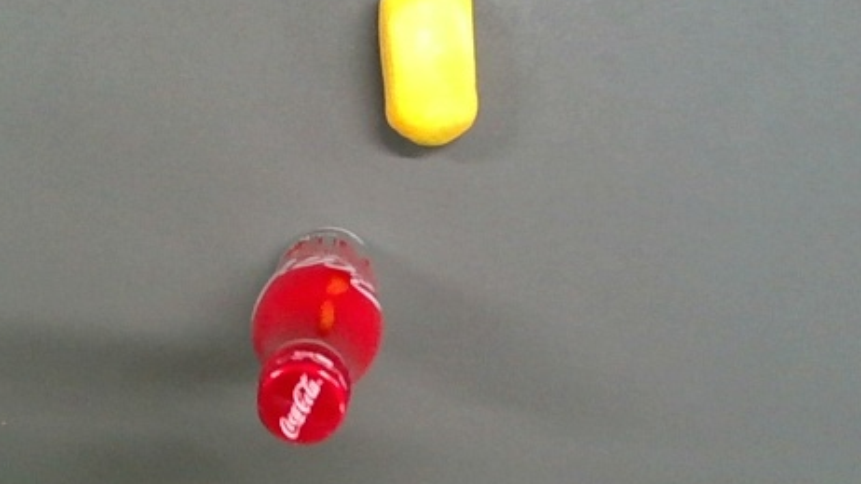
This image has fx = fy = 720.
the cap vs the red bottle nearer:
the cap
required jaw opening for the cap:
2.7 cm
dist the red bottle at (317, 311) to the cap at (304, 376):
4.3 cm
